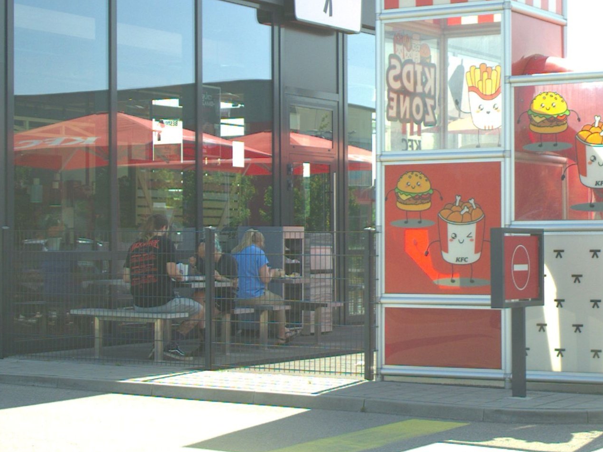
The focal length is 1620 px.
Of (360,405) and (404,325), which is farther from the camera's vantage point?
(404,325)

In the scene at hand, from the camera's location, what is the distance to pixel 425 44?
1427 cm

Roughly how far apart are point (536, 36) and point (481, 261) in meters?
1.90

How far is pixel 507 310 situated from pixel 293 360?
3.42 m

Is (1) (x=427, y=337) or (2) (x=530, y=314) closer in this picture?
(2) (x=530, y=314)

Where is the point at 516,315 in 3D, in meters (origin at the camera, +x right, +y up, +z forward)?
(1.75, -0.72, 13.22)

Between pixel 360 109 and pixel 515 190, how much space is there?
8.82m

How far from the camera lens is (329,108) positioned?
21.4m

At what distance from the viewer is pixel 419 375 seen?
44.8 ft

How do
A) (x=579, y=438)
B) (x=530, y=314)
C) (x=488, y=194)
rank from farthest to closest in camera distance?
1. (x=488, y=194)
2. (x=530, y=314)
3. (x=579, y=438)

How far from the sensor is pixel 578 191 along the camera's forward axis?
14.1 metres

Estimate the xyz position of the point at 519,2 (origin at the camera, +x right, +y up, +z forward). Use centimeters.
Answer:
(176, 179, 1311)

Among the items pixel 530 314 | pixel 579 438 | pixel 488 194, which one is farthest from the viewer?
pixel 488 194

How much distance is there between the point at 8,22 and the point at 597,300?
669cm

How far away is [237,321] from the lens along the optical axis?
16669 millimetres

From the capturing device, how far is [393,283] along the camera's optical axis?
13.8 meters

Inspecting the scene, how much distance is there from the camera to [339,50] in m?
21.5

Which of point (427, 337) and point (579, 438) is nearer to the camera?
point (579, 438)

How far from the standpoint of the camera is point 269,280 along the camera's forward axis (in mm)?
17416

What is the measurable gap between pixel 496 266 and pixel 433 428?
7.16ft

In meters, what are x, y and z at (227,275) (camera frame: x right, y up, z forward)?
(-0.74, -0.49, 16.29)

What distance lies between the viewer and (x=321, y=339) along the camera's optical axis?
751 inches

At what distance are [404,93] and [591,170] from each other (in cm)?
188
